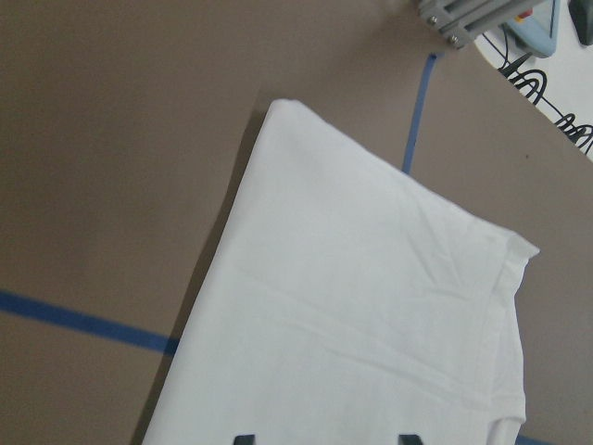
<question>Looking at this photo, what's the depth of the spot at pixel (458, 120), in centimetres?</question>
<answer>44.7 centimetres</answer>
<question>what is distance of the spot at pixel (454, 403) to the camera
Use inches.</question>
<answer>15.1 inches</answer>
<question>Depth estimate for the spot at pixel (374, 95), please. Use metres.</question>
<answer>0.383 metres</answer>
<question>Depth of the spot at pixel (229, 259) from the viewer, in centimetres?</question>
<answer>28.3 centimetres</answer>
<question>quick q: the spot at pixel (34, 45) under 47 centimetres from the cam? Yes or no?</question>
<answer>yes</answer>
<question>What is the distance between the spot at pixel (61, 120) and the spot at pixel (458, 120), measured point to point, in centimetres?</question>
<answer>36.7 centimetres</answer>
